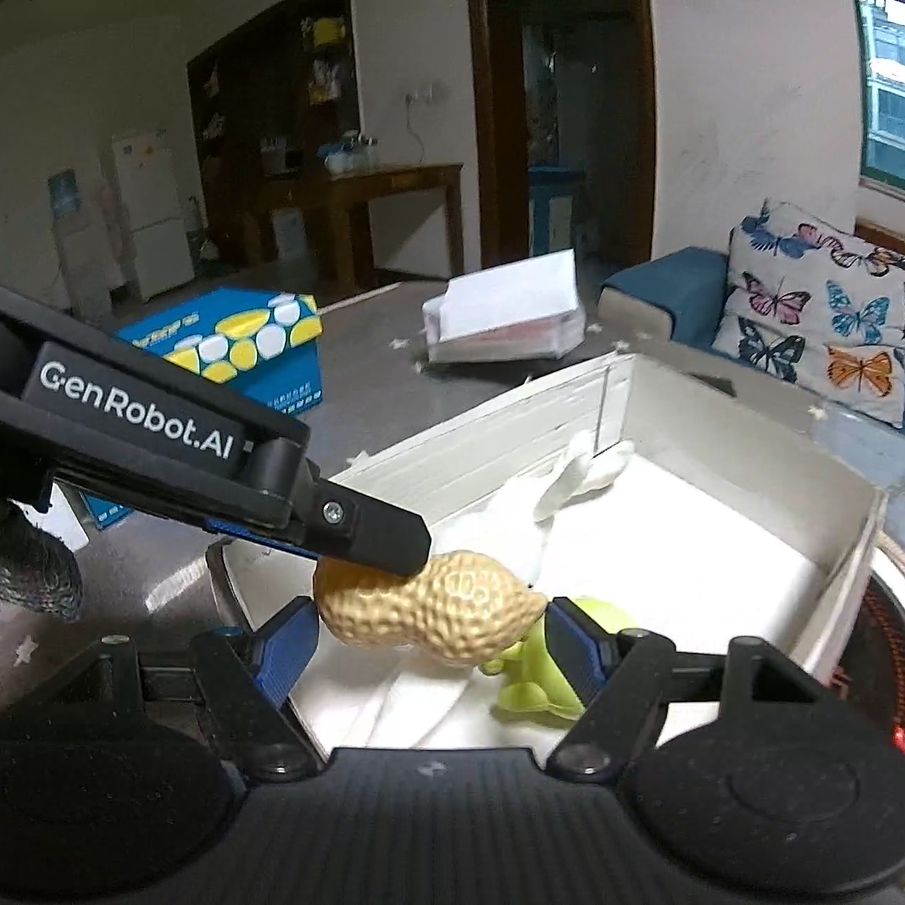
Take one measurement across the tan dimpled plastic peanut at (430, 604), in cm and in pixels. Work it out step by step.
True span ≈ 2.6 cm
Edges: (428, 561), (433, 656)
Span in the image = √((433 − 428)² + (656 − 561)²) = 95 px
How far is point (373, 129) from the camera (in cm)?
239.3
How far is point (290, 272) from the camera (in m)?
3.389
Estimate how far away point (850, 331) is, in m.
1.040
